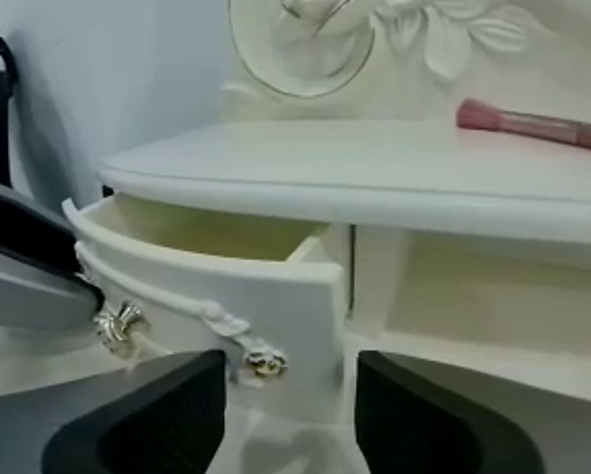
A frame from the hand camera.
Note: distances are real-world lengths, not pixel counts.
The vector from pixel <445, 332> to pixel <147, 23> has a length of 0.413 m.
The vector from pixel <239, 336> to pixel <64, 87> has a length of 0.587 m.
The vector from pixel <38, 85> to pixel <223, 116> has a length of 0.554 m.
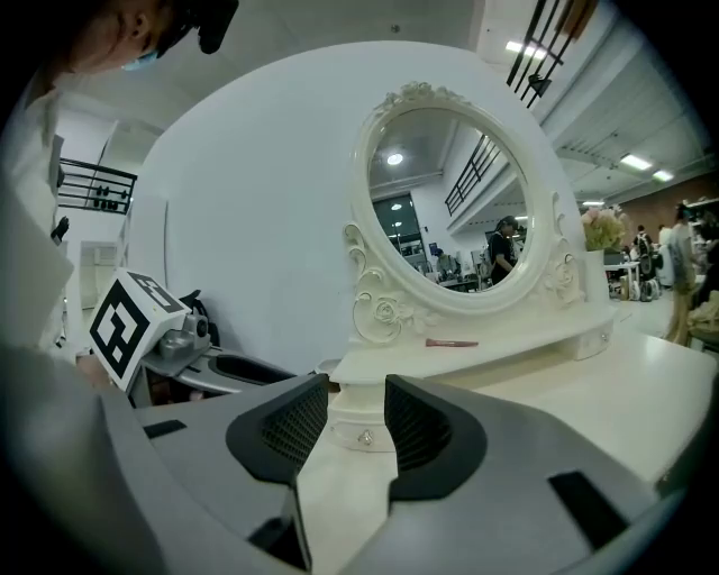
The vector from pixel <324, 388> to pixel <419, 370> has a length of 0.229 m.
The vector from pixel <338, 323> to pixel <397, 389> has a length of 0.384 m.
The vector from pixel <317, 242> to pixel <260, 294> has a length of 0.274 m.
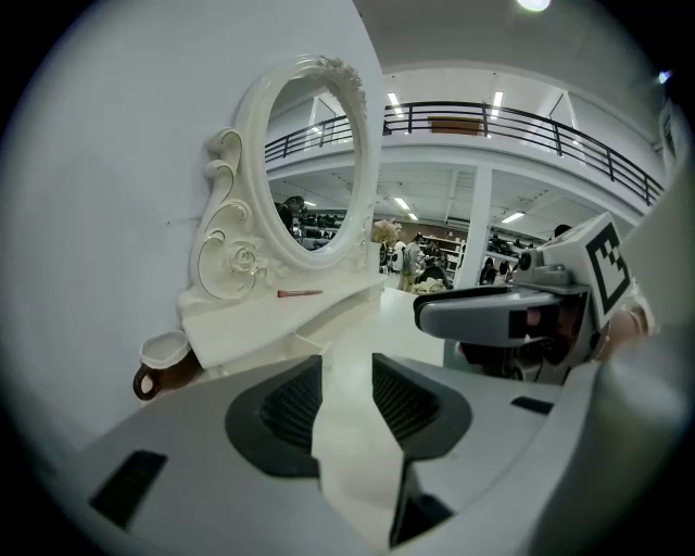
The vector from pixel <444, 211> to pixel <345, 264> has a length of 4.355 m.
The vector from pixel <434, 238> to pixel <277, 350> has a length of 4.633 m.
The vector from pixel <371, 137> to pixel <272, 168> has a length of 4.253 m.
